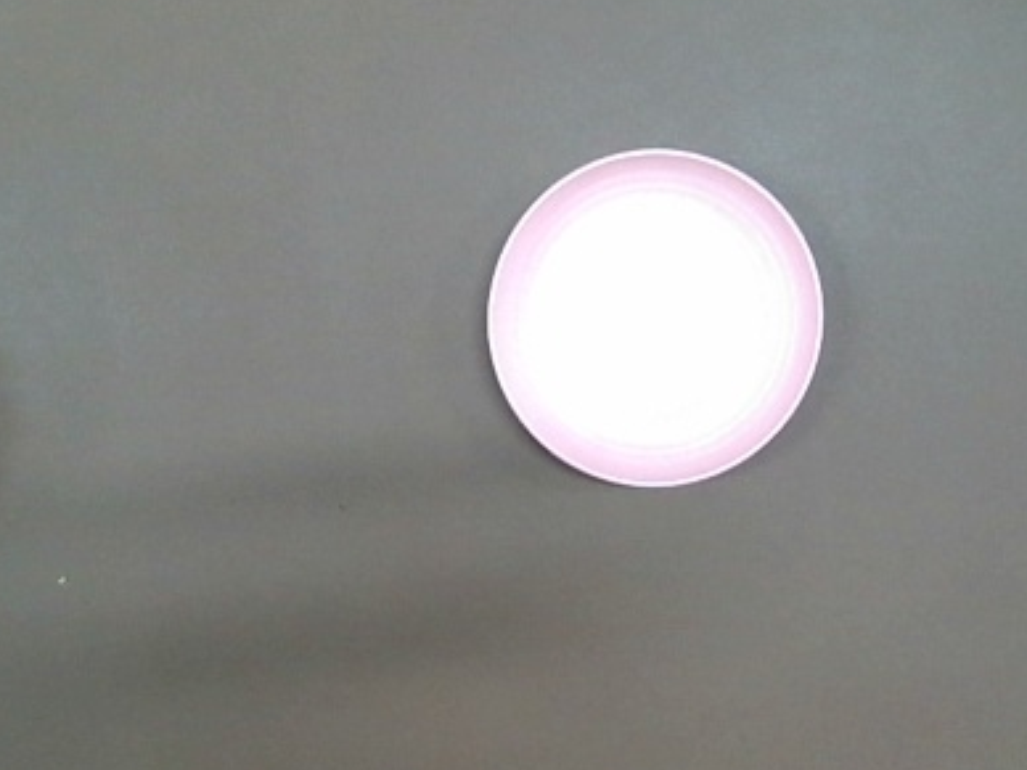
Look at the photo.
**Question:** Where along the depth axis is the pink plate, counting from the camera (centimetres)?
**Answer:** About 61.7 centimeters.

**Question:** how wide would u say the pink plate is
Use centimetres.
**Answer:** About 19.8 centimeters.

